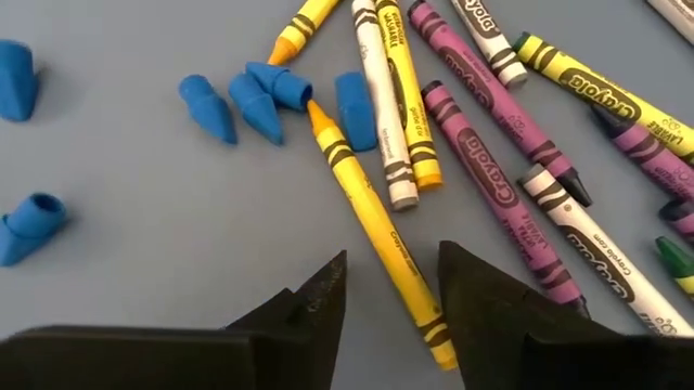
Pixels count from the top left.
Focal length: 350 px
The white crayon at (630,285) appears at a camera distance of one hundred three millimetres.
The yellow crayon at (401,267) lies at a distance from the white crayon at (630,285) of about sixty-eight millimetres.
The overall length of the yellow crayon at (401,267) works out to ninety-three millimetres.
